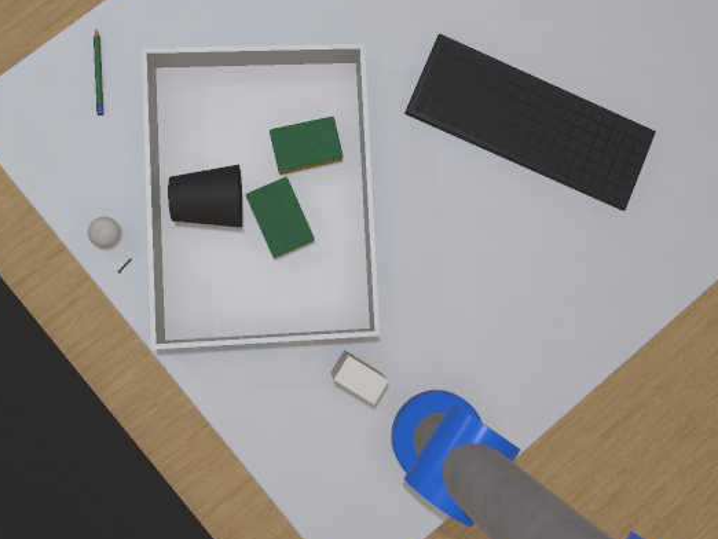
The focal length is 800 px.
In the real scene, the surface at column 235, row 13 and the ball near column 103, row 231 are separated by 36.6 cm, point to point.
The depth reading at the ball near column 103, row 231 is 108.1 cm.
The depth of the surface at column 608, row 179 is 116.5 cm.
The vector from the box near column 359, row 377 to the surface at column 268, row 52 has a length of 45.7 cm.
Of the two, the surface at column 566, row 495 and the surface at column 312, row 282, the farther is the surface at column 566, row 495.
